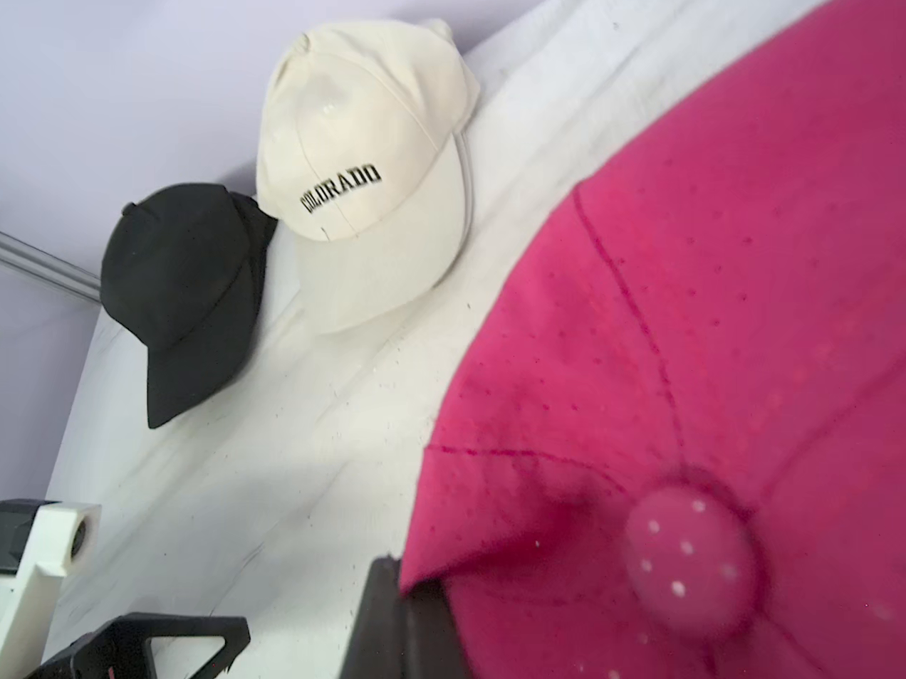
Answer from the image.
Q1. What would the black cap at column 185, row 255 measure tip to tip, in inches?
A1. approx. 9.3 in

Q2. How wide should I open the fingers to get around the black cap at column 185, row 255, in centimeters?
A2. approx. 16.5 cm

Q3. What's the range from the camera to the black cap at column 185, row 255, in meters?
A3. approx. 0.462 m

